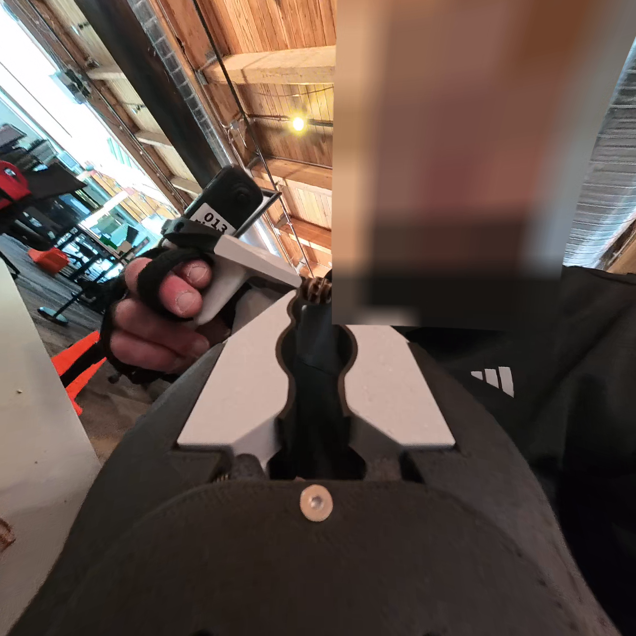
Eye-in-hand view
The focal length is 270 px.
What's the z-distance of the spot at pixel <41, 158> from the camera?
a. 1.02 m
b. 0.51 m
c. 2.06 m
d. 4.13 m
c
What is the Euclidean distance between the spot at pixel <204, 577> and the spot at pixel <60, 346>?
a. 1.73 m
b. 2.83 m
b
Find out if the spot at pixel <98, 378> is farther than 1.5 m from the camera
a. Yes
b. No
a
Depth estimate for the spot at pixel <55, 74>, please.
a. 13.25 m
b. 7.74 m
c. 4.52 m
c
distance camera the spot at pixel <590, 434>
a. 0.10 m
b. 0.18 m
b
So how far away from us is the spot at pixel <204, 577> in this picture?
a. 0.04 m
b. 0.06 m
a
Can you tell if the spot at pixel <209, 116> is closer to the camera than the spot at pixel <60, 346>?
a. Yes
b. No
b
